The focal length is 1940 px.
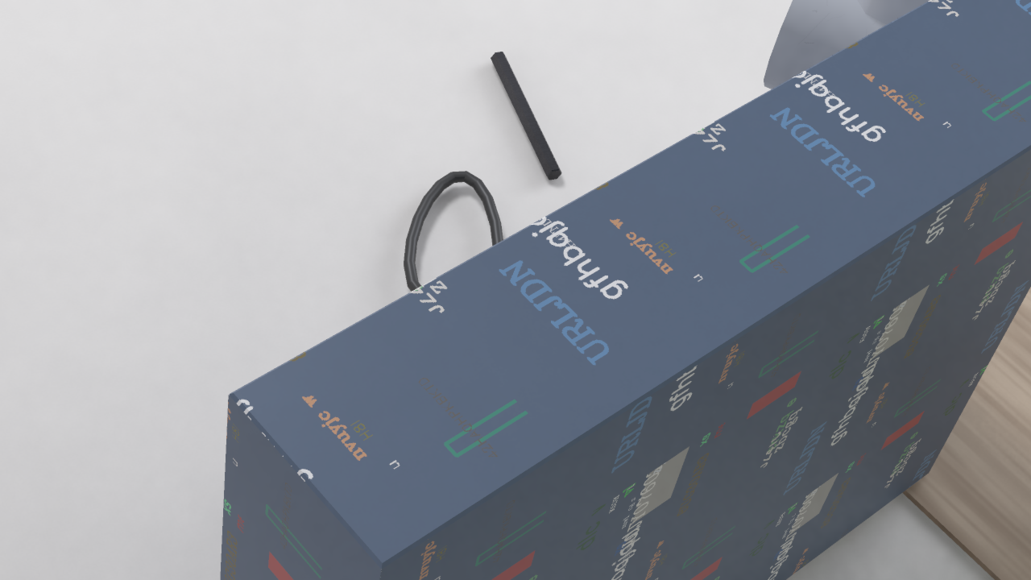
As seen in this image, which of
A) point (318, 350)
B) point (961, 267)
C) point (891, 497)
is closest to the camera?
point (318, 350)

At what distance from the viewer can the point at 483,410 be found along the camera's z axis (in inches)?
17.86

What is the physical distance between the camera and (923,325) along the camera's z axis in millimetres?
584

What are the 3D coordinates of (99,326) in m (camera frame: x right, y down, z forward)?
(-0.154, 0.014, 0.718)

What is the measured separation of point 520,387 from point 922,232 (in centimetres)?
13.1

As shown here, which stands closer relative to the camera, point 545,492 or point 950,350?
point 545,492

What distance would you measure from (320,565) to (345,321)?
0.290m

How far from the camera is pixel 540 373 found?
1.519 ft

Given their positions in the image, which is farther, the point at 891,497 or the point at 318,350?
the point at 891,497

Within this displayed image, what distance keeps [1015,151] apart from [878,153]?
0.132 ft

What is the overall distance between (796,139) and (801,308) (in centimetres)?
5.4

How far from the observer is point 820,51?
64.7 cm

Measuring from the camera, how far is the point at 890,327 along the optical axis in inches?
22.12

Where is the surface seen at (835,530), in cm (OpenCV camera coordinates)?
(11.4, 8.5, 68.6)

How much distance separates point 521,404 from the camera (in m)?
0.456

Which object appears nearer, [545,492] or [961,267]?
[545,492]

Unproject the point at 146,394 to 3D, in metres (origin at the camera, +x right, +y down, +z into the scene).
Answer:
(-0.134, 0.038, 0.702)

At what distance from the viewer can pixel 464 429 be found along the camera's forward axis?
449 mm

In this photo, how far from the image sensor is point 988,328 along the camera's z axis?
2.097 feet

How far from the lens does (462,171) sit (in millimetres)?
783

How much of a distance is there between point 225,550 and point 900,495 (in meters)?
0.311

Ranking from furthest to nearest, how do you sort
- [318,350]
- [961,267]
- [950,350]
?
[950,350] > [961,267] > [318,350]

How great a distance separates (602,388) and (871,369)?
0.144m
